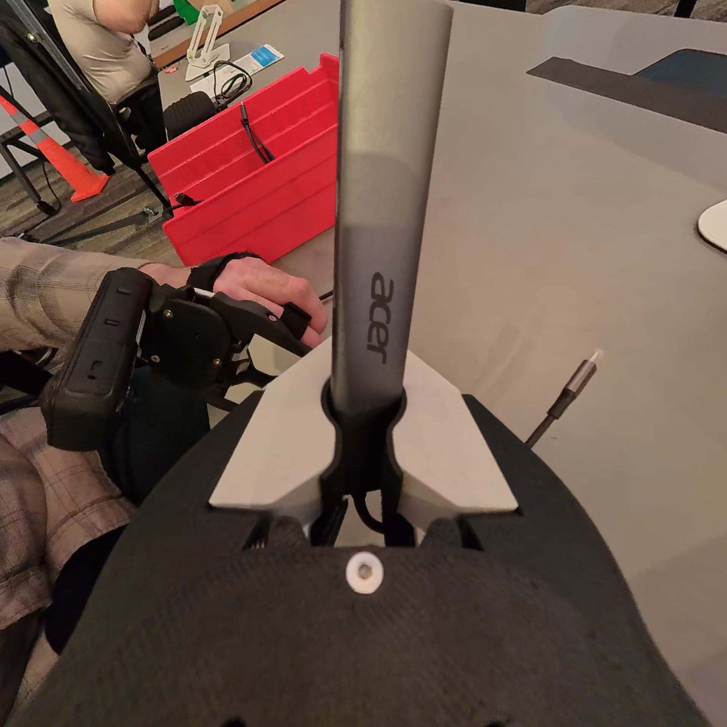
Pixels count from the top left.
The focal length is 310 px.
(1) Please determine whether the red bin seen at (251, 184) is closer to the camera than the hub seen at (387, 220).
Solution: No.
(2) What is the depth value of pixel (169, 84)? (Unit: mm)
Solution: Approximately 1052 mm.
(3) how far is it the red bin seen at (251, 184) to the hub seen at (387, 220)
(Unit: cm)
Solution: Approximately 30.4 cm.
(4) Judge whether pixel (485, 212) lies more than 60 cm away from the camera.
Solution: No.
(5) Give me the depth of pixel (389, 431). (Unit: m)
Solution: Approximately 0.081 m.
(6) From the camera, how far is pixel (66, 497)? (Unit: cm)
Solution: Approximately 28.5 cm.
